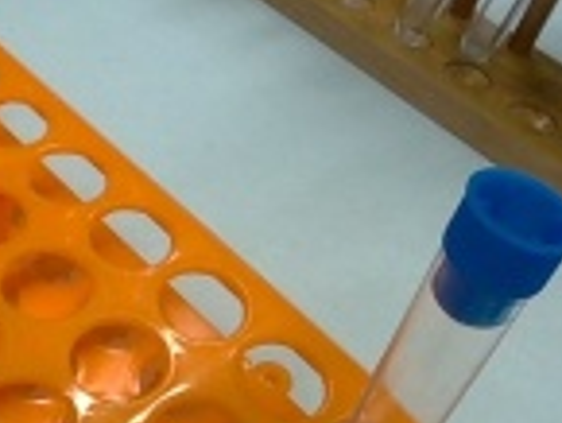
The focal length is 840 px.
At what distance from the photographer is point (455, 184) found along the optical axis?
0.308 meters

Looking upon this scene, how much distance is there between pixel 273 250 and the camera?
0.260 meters

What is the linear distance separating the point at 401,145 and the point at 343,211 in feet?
0.159

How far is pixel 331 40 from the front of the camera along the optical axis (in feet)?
1.150

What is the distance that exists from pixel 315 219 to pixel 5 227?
4.65 inches

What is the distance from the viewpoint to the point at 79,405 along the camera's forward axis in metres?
0.150

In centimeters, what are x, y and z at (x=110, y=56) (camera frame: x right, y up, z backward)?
(-6.4, 5.8, -30.9)

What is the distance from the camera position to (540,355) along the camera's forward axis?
0.259 metres

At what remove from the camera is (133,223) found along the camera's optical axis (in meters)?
0.252

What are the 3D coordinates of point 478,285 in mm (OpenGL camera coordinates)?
(27, -10, -122)

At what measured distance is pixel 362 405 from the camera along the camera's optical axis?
0.487 feet

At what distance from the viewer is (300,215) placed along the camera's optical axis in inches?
10.81

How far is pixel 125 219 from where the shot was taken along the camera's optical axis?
0.251 meters

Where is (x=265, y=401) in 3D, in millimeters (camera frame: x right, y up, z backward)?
(-4, -37, -167)

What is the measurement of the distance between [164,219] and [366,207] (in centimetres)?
11.2
